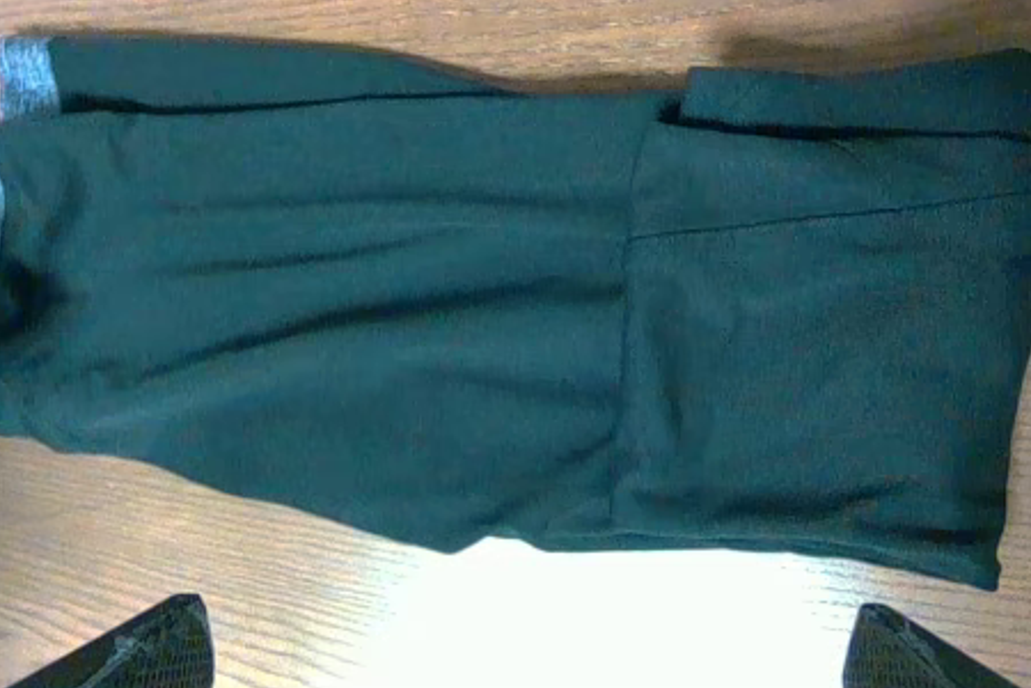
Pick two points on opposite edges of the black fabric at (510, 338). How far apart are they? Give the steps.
Real span ≈ 17.3 cm
Opposite edges: (498, 534), (526, 97)
Span in the image = √((526 − 498)² + (534 − 97)²) = 438 px
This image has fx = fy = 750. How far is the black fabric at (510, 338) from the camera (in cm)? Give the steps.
Depth = focal length × real span / span in the image = 750 × 17.3 / 438 = 29.6 cm
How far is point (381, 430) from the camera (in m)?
0.318
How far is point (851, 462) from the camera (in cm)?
25.6
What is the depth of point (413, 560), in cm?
33.5
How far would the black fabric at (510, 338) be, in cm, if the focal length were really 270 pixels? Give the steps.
Depth = focal length × real span / span in the image = 270 × 17.3 / 438 = 10.7 cm
